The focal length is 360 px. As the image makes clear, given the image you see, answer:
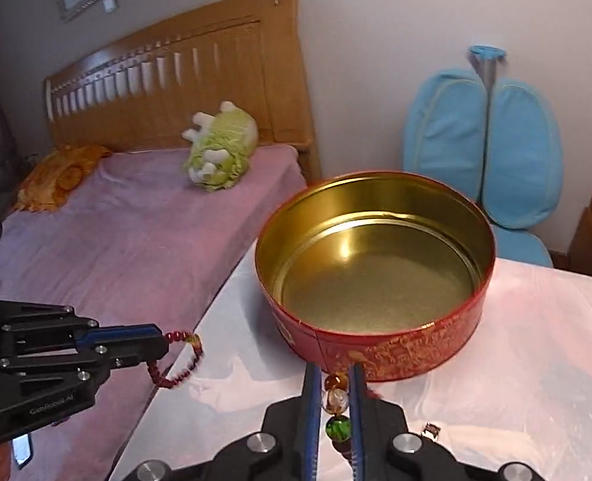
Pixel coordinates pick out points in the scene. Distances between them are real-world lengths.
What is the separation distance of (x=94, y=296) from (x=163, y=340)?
828mm

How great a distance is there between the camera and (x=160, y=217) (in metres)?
1.081

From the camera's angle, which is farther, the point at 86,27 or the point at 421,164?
the point at 86,27

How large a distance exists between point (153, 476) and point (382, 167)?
1342 millimetres

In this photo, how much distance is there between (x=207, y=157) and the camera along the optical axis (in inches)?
40.16

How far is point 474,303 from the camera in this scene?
28.5 cm

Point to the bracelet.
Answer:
(179, 362)

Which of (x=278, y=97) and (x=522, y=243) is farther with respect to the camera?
(x=278, y=97)

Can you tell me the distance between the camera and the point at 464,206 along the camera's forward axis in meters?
0.392

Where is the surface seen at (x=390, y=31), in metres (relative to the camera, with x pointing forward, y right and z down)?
(0.956, 0.269, -0.662)

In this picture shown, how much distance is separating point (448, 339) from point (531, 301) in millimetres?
151

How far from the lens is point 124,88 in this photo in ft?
4.664

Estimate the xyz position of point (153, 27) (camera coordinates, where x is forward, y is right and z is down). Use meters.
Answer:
(1.204, -0.606, -0.887)

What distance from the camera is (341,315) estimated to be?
39.4 centimetres

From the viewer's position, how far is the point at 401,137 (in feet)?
3.907

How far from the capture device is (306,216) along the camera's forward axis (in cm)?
48.0

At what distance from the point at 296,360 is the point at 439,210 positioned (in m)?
0.265

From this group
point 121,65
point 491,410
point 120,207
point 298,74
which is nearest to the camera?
point 491,410
